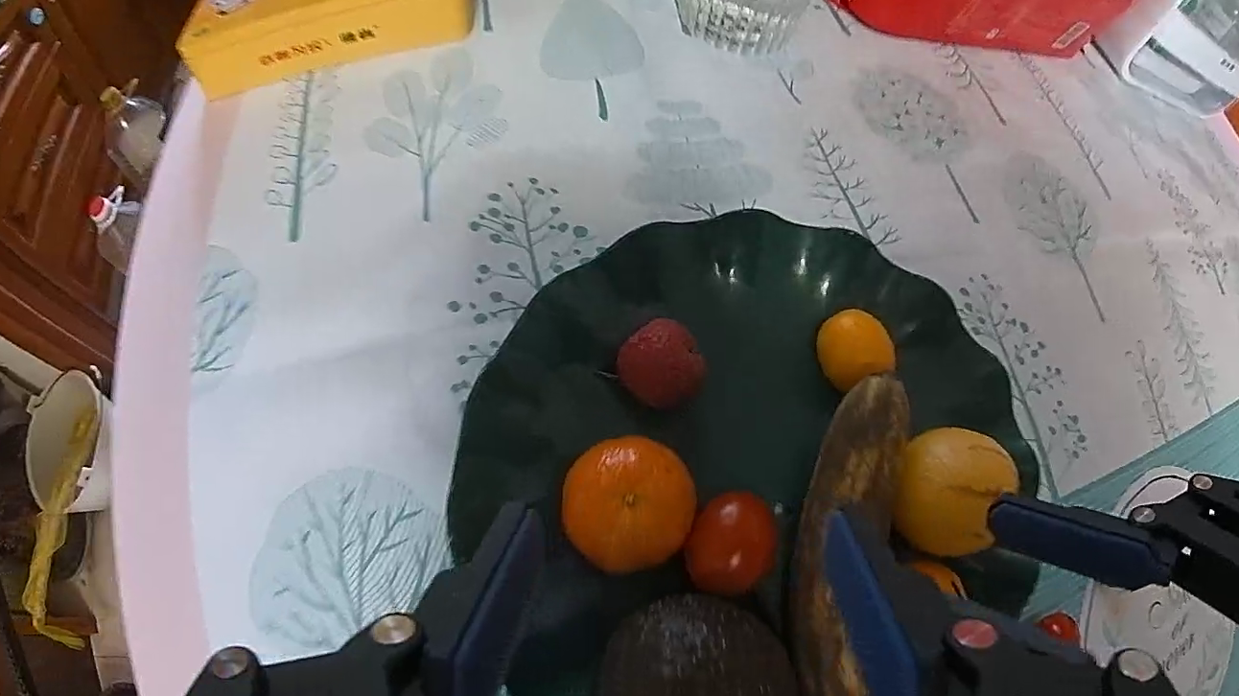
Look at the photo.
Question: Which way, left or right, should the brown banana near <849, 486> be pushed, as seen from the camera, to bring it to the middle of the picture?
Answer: left

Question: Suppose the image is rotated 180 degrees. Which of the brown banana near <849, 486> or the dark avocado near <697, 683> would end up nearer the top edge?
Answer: the dark avocado

